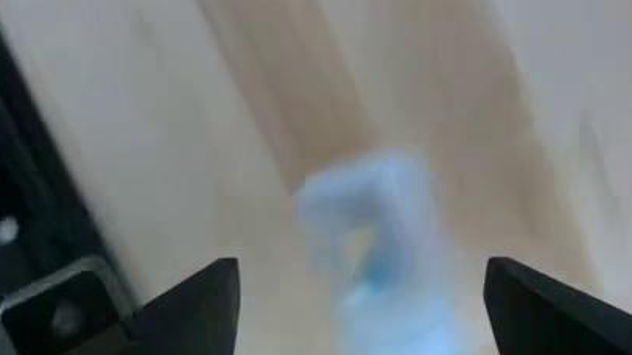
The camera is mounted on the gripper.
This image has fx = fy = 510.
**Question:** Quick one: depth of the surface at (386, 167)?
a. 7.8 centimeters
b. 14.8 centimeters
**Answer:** b

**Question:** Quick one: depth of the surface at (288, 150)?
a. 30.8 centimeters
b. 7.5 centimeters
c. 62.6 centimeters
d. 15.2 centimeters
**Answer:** d

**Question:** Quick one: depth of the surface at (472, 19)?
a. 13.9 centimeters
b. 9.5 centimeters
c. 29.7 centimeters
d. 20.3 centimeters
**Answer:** a

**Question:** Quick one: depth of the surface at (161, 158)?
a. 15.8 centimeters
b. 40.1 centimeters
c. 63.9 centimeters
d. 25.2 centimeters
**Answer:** a

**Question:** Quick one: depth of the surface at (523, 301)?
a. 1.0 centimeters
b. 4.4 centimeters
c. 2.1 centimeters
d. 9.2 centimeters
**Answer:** d

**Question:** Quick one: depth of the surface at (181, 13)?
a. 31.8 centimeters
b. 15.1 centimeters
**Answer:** b

